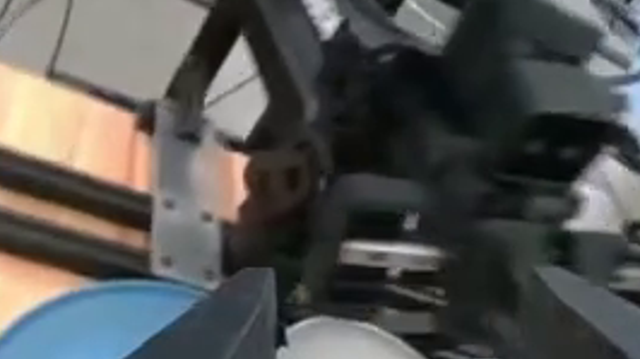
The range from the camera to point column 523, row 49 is 37.9 centimetres.
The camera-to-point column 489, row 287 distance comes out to 32.7 centimetres.
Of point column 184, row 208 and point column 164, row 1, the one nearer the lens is point column 184, row 208.
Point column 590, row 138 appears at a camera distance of 34.4 centimetres.
